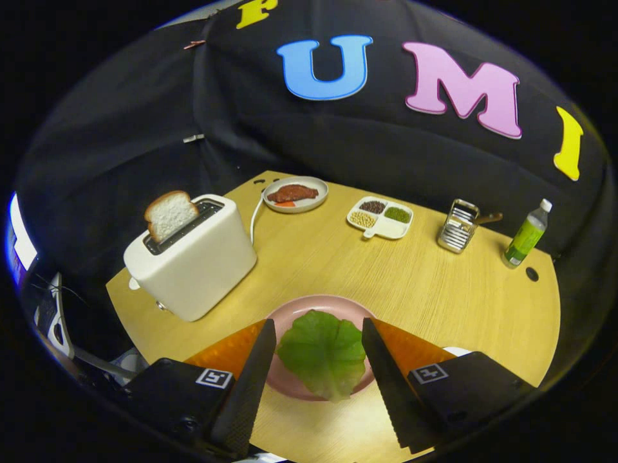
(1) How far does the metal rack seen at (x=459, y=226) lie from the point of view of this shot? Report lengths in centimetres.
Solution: Estimated at 39.5 centimetres.
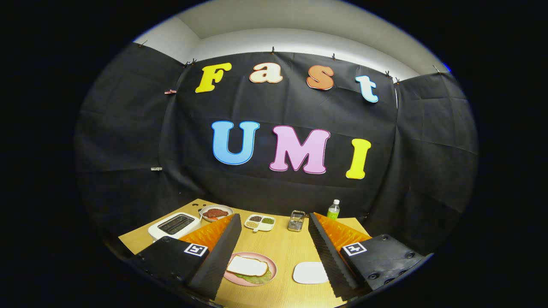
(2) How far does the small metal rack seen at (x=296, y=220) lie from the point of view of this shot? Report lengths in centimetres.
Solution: Estimated at 66.8 centimetres.
